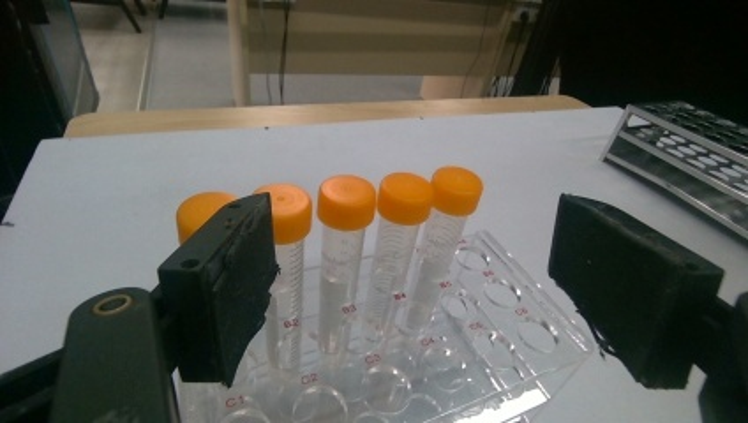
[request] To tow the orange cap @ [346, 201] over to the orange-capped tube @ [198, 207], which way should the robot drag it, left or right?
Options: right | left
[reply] left
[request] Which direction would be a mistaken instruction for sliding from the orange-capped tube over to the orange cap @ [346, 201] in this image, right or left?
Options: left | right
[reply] left
